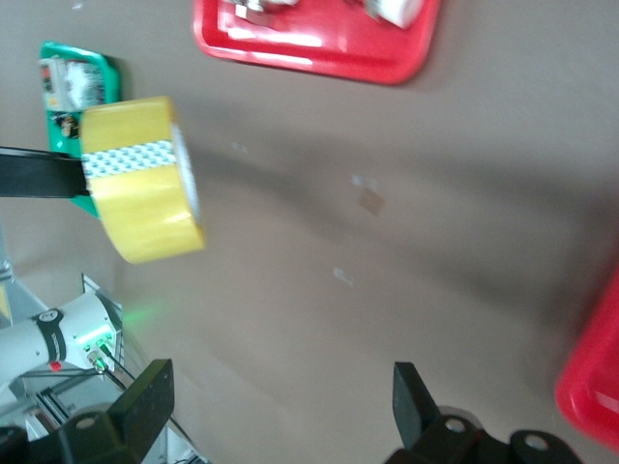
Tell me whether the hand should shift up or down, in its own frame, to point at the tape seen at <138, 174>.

up

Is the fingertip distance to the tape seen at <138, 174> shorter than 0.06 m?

no

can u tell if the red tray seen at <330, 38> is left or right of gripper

right

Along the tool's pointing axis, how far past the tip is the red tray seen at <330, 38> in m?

0.293

